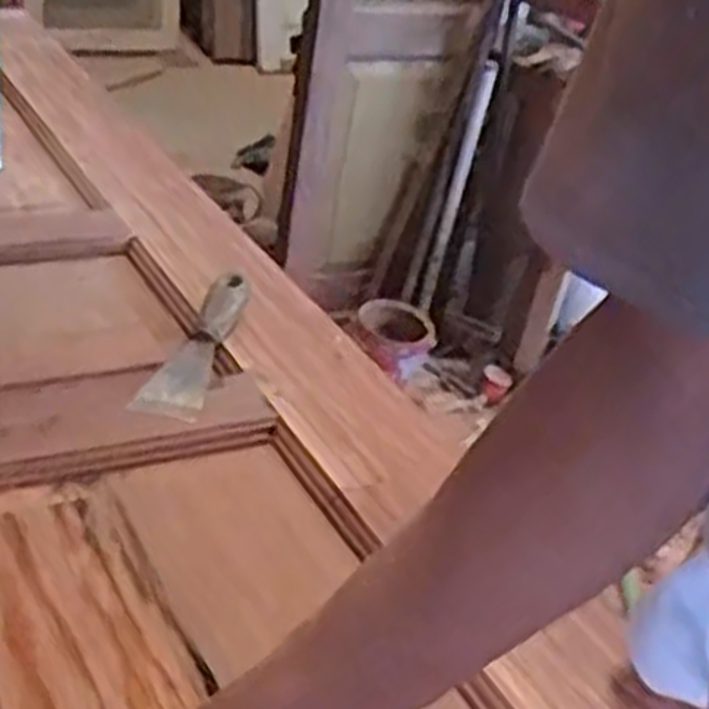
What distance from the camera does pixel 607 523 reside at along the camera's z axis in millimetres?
399

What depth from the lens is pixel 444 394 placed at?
8.787 ft

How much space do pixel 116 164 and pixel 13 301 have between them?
1.034 feet

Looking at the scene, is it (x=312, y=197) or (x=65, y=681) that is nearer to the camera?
(x=65, y=681)

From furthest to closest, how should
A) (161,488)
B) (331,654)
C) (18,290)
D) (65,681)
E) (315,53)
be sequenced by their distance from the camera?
(315,53), (18,290), (161,488), (65,681), (331,654)

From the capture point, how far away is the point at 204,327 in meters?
0.795

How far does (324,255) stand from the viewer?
2810mm

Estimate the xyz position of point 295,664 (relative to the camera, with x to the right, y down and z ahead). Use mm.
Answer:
(-20, 108, 360)

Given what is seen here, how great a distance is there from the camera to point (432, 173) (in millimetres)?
2721

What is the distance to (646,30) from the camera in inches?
13.81

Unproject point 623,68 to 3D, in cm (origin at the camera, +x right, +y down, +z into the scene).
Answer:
(8.5, -9.1, 36.3)

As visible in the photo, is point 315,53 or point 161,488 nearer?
point 161,488

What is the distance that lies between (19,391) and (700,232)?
0.497 metres

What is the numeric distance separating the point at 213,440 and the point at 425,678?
34.4cm

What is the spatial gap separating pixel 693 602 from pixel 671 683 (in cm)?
4.4

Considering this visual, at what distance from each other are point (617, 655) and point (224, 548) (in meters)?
0.262

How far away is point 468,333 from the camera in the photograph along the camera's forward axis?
272.4 centimetres

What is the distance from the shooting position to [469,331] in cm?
272.1

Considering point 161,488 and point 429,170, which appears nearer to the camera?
point 161,488

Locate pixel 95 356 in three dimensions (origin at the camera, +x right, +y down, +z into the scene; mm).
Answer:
(-189, 2, 762)

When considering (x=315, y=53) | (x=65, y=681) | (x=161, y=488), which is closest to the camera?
(x=65, y=681)

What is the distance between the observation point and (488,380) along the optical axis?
106.66 inches

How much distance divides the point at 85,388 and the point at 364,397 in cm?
19.5
